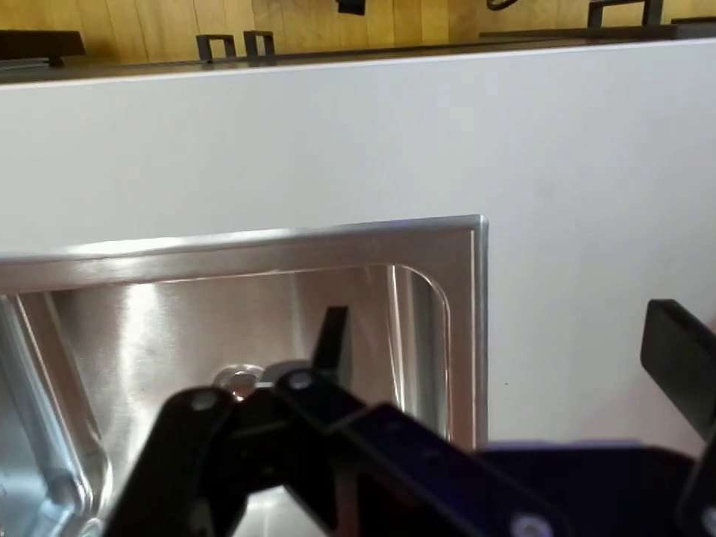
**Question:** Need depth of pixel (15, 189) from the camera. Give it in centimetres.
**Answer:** 40.3

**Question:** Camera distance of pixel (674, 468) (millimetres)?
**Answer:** 85

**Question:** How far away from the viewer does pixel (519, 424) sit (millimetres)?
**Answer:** 476

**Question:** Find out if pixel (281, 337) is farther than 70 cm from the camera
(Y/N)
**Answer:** N

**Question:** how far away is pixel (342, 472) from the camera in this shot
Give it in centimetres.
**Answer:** 9.5

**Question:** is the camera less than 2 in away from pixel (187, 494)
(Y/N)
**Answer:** N

